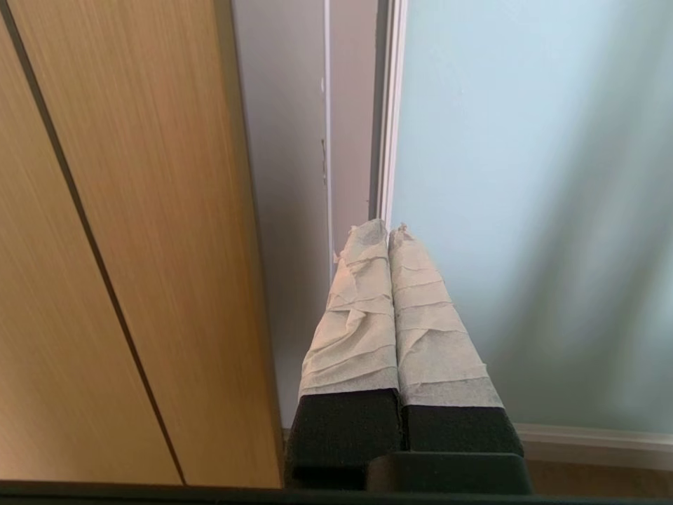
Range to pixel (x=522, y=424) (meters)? 0.819 m
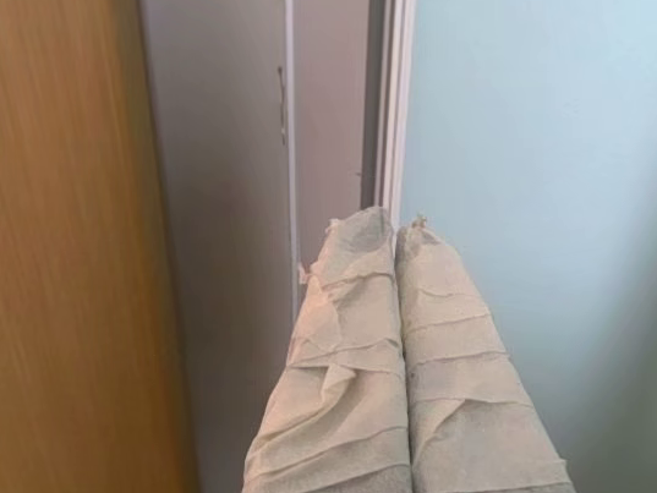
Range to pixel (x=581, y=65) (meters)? 0.512 m
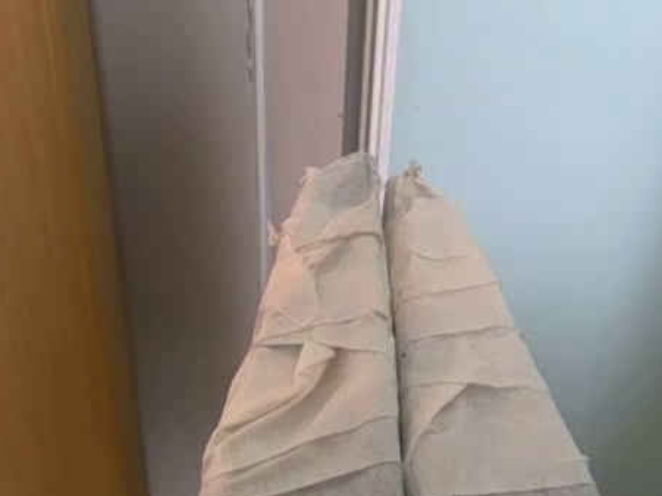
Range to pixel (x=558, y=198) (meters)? 0.596 m
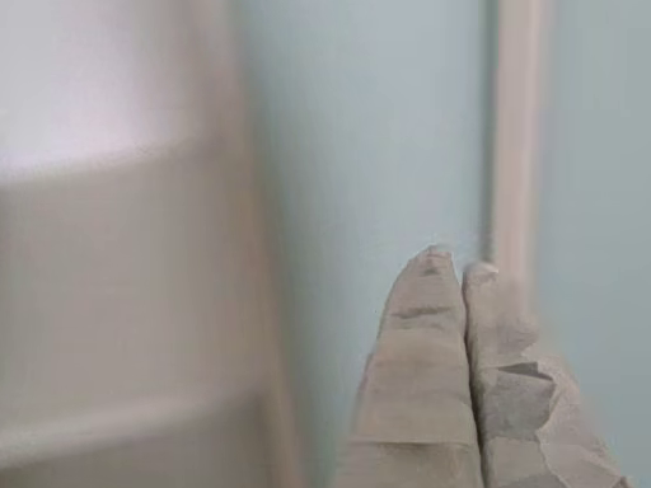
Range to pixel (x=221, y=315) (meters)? 0.771 m
